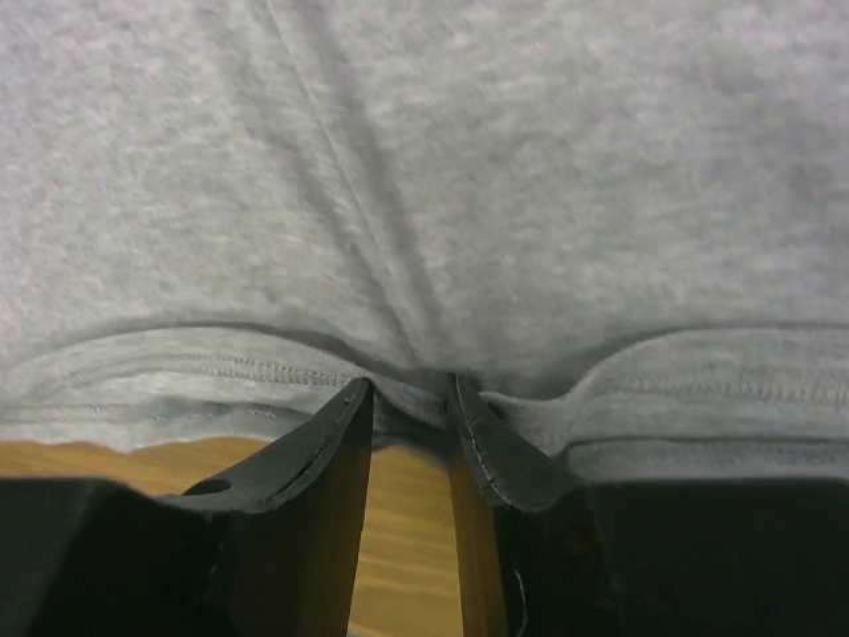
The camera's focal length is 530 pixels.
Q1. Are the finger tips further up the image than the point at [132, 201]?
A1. no

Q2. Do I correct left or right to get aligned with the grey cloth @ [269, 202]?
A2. left

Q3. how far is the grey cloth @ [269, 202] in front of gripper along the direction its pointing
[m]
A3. approximately 0.050 m

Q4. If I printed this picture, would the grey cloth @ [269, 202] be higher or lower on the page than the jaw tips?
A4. higher

